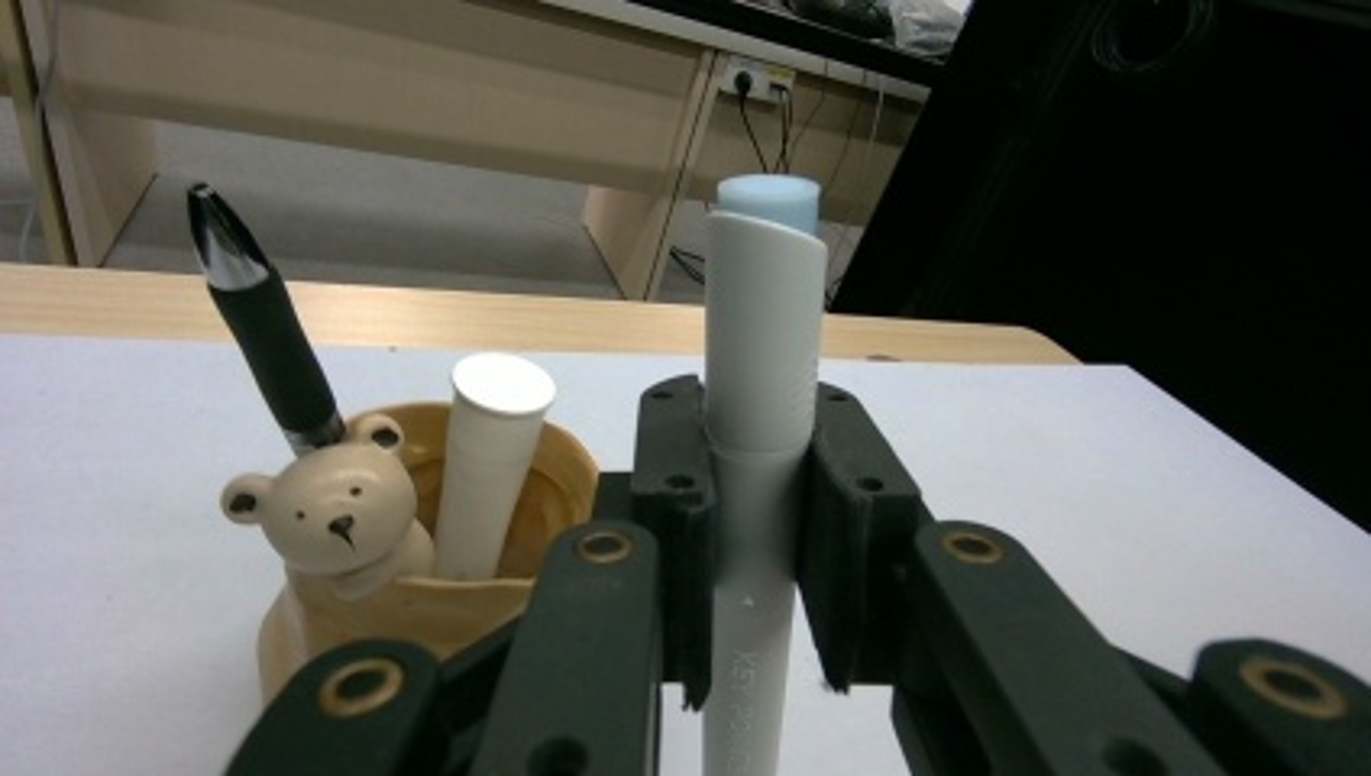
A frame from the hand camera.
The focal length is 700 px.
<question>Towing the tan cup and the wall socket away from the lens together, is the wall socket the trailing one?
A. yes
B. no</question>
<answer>B</answer>
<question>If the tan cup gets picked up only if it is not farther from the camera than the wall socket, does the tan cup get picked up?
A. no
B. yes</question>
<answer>B</answer>
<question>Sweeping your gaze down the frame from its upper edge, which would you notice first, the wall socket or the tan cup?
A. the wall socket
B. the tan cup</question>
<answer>A</answer>
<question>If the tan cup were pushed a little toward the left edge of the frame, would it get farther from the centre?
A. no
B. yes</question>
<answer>B</answer>
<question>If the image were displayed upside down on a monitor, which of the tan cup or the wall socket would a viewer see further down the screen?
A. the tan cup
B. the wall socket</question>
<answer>B</answer>
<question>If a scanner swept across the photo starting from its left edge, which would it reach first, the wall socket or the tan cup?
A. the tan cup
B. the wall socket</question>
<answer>A</answer>
